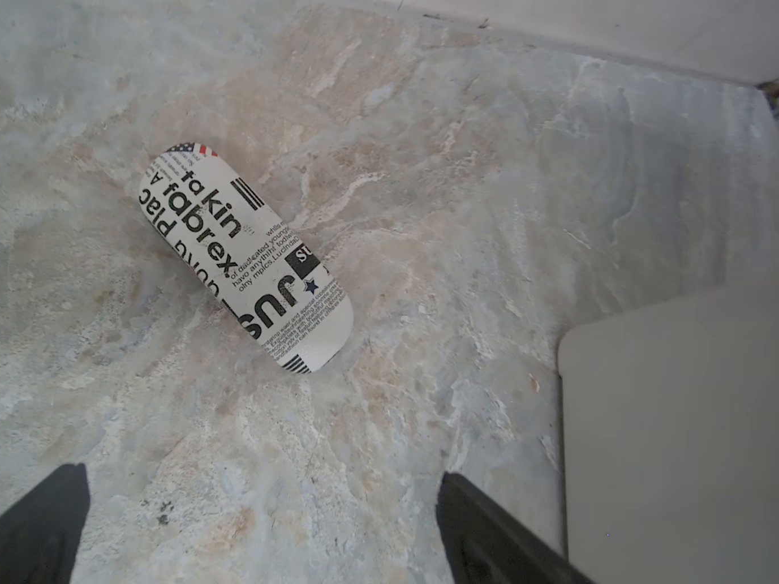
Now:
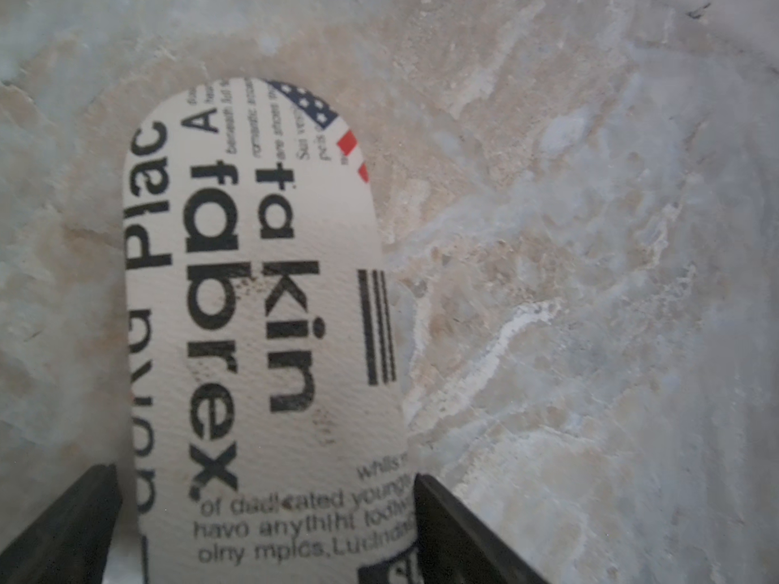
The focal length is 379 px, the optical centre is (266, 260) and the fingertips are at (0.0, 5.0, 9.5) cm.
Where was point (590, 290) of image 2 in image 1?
[402, 166]
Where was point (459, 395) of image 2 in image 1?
[328, 213]
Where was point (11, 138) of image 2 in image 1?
[128, 128]
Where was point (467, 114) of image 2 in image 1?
[321, 95]
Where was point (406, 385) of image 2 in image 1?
[298, 208]
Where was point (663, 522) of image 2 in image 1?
[466, 276]
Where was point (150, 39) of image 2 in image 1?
[173, 88]
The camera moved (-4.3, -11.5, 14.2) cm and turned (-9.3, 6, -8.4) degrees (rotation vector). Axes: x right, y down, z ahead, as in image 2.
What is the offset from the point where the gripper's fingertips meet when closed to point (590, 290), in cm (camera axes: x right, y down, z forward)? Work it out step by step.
Same point in image 1: (402, 166)
Lens distortion: small
With the camera's turn undone = (402, 166) rotated by (9.3, -6, 8.4) degrees = (381, 121)
Disparity in x = 381 - 590 = -209 px
Pixels from centre = 381 - 266 = 115 px
Depth = (focal length * move right - pixels from centre * move ahead) / disparity = (379 * (-4.3) - 115 * 14.2) / (-209) = (-1629.7 - 1633) / (-209) = -3262.7 / (-209) = 15.6 cm
Right of the camera = (x - centre x) * depth / focal length = (590 - 266) * 15.6 / 379 = 13.3 cm
Down from the camera = (y - centre y) * depth / focal length = (290 - 260) * 15.6 / 379 = 1.2 cm
From the fingertips = (right, down, depth) - fingertips = (13.3, 1.2, 15.6) - (0.0, 5.0, 9.5) = (13.3, -3.8, 6.1) cm
Is that point where the fingertips would close? no
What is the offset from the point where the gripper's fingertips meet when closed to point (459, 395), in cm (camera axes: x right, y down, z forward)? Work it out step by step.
Same point in image 1: (328, 213)
Lens distortion: small
With the camera's turn undone = (328, 213) rotated by (9.3, -6, 8.4) degrees = (300, 157)
Disparity in y = 157 - 395 = -238 px
Pixels from centre = 157 - 260 = -103 px
Depth = (focal length * move down - pixels from centre * move ahead) / disparity = (379 * (-11.5) - (-103) * 14.2) / (-238) = (-4358.5 - (-1462.6)) / (-238) = -2895.9 / (-238) = 12.2 cm
Right of the camera: about 6.2 cm
Down from the camera: about 4.1 cm
From the fingertips = (right, down, depth) - fingertips = (6.2, 4.1, 12.2) - (0.0, 5.0, 9.5) = (6.2, -0.9, 2.7) cm
Is that point where the fingertips would close? no
